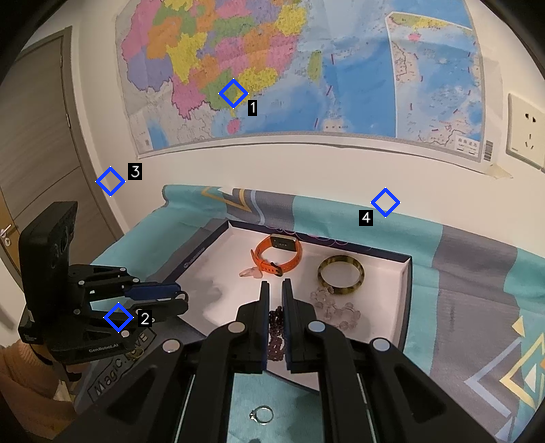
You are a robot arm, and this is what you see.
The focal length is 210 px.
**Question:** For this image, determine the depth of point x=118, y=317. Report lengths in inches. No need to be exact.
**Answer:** 5

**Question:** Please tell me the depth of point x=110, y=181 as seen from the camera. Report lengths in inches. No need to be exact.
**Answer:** 38

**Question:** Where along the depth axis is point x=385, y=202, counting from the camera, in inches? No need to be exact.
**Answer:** 11

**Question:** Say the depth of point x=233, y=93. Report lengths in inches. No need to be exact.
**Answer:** 12

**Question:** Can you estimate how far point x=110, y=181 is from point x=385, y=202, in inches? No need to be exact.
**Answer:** 55

